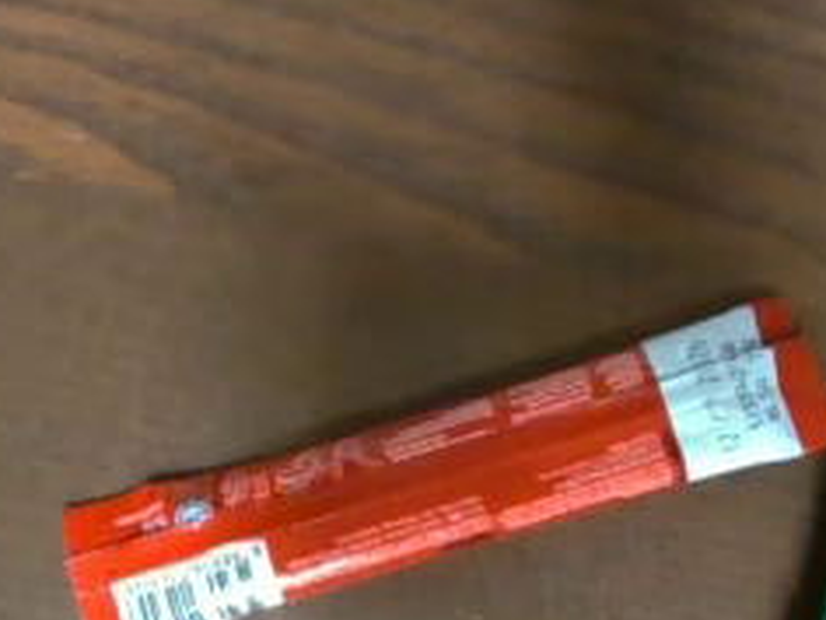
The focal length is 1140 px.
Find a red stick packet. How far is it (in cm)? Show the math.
Pixel: (225, 544)
Edge pixels: (74, 594), (815, 361)
Span in the image = √((815 - 74)² + (594 - 361)²) = 777 px
Actual span ≈ 15.7 cm
Depth = focal length × actual span / span in the image = 1140 × 15.7 / 777 = 23.0 cm
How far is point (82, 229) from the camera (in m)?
0.239
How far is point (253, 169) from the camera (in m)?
0.241
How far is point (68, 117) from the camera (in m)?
0.241
